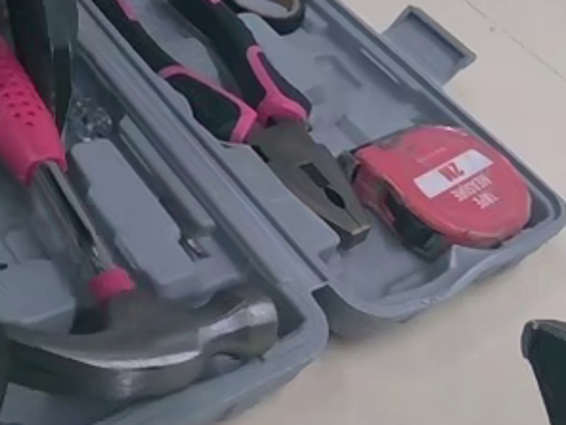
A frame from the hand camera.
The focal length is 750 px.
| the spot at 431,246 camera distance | 0.271 meters. |
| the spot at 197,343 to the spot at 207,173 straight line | 0.079 meters. |
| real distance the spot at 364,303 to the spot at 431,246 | 0.051 meters. |
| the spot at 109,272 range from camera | 0.206 meters. |
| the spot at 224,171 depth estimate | 0.258 meters. |
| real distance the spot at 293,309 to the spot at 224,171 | 0.061 meters. |
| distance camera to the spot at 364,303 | 0.232 meters. |
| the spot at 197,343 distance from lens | 0.186 meters. |
